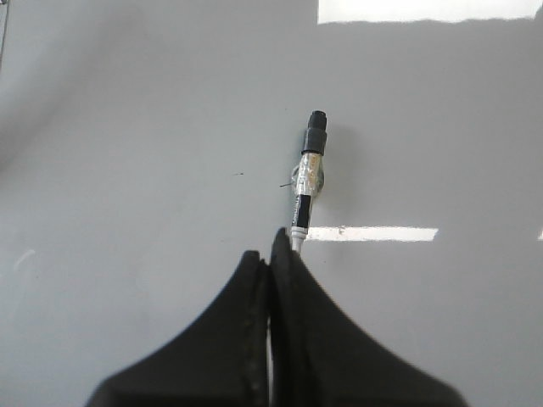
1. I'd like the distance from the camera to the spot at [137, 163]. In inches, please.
The camera is 15.2 inches from the spot at [137, 163].
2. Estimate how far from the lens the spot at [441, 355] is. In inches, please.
It's roughly 13.9 inches from the lens.
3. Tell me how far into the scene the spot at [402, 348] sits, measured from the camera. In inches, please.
Maybe 13.9 inches.
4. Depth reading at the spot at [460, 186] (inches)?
Close to 15.1 inches.
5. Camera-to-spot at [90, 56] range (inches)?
Maybe 16.0 inches.
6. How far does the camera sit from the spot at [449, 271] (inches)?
I'd say 14.4 inches.
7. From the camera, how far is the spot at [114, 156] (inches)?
Its depth is about 15.2 inches.
